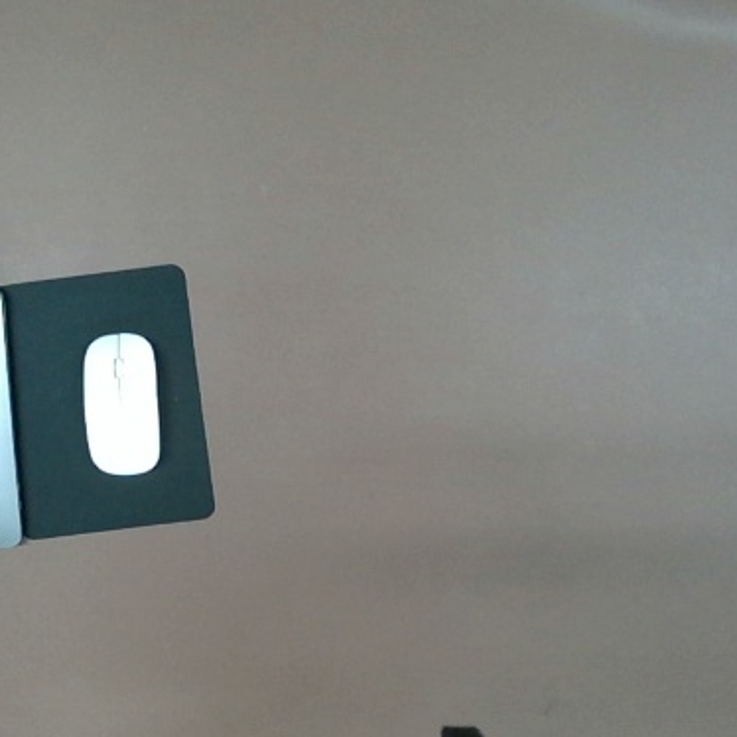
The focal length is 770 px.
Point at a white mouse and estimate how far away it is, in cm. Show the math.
Pixel: (123, 404)
Opposite edges: (117, 333), (125, 475)
Apparent size = √((125 - 117)² + (475 - 333)²) = 142 px
True size ≈ 11.4 cm
Distance from the camera = focal length × true size / apparent size = 770 × 11.4 / 142 = 61.8 cm
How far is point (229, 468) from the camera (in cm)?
63.4
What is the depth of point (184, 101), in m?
0.591
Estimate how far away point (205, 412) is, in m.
0.627
